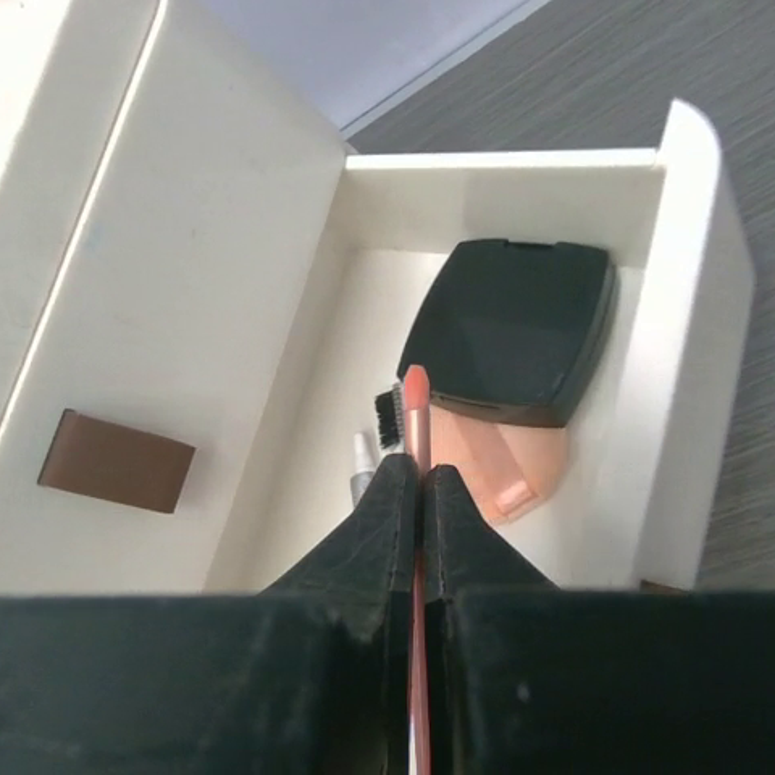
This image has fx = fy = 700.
Determine the physical width of the black compact near (512, 318). (in centimeters) Number only.
6.7

